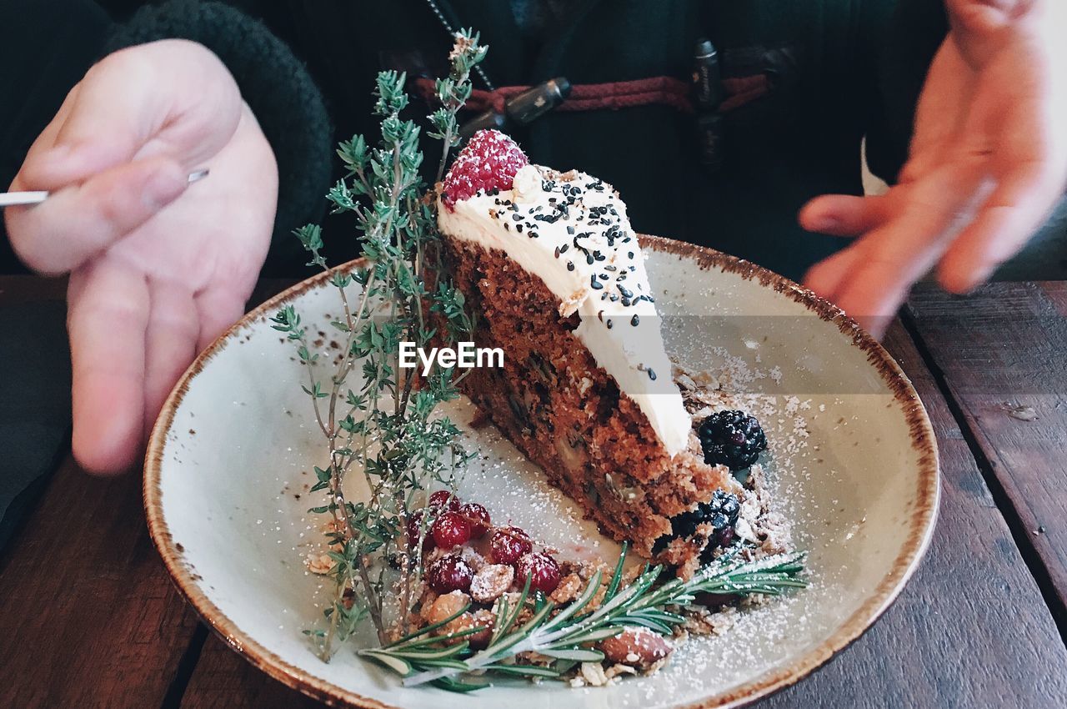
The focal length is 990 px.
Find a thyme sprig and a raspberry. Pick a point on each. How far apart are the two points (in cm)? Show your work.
Thyme sprig: at (369, 360), depth ~ 28.1 cm
Raspberry: at (483, 167), depth ~ 29.6 cm
Gap in the image plane ~ 6.6 cm
Depth gap = 29.6 - 28.1 = 1.5 cm
Distance = sqrt(gap in the image plane**2 + depth gap**2) = sqrt(6.6**2 + 1.5**2) = 6.8 cm
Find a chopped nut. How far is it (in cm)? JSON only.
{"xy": [636, 647], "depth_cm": 23.3}
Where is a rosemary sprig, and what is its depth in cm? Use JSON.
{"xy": [576, 622], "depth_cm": 24.1}
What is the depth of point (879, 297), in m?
0.276
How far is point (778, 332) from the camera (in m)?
0.320
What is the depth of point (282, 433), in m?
0.310
